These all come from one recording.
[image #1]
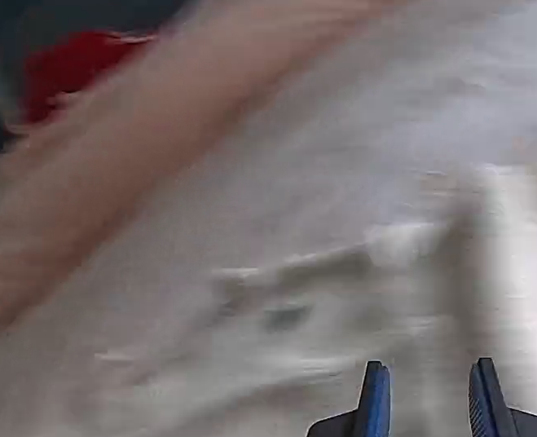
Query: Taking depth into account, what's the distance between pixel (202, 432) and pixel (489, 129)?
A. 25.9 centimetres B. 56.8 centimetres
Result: A. 25.9 centimetres
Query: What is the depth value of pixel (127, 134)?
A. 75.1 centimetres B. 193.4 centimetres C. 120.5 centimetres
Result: A. 75.1 centimetres
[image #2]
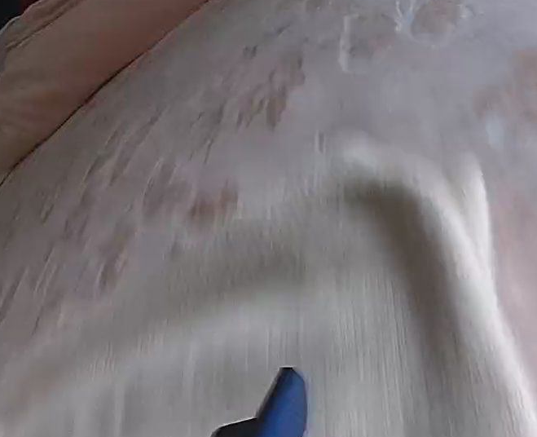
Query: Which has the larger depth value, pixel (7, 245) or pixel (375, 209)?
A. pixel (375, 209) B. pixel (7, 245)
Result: B. pixel (7, 245)
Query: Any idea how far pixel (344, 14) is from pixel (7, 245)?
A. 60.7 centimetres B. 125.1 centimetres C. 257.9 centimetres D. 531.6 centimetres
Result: A. 60.7 centimetres
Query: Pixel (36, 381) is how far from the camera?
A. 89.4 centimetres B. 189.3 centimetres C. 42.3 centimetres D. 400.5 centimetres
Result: C. 42.3 centimetres
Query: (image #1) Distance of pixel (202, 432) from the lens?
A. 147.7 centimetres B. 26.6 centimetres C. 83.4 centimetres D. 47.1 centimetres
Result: B. 26.6 centimetres
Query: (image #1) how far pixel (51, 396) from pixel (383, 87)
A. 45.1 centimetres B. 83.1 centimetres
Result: A. 45.1 centimetres
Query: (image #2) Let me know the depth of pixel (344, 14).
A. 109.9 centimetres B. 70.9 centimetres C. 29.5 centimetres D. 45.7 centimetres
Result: D. 45.7 centimetres
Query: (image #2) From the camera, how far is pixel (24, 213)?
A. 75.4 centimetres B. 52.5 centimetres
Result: A. 75.4 centimetres
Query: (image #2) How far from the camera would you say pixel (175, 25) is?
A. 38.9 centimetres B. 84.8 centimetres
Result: B. 84.8 centimetres
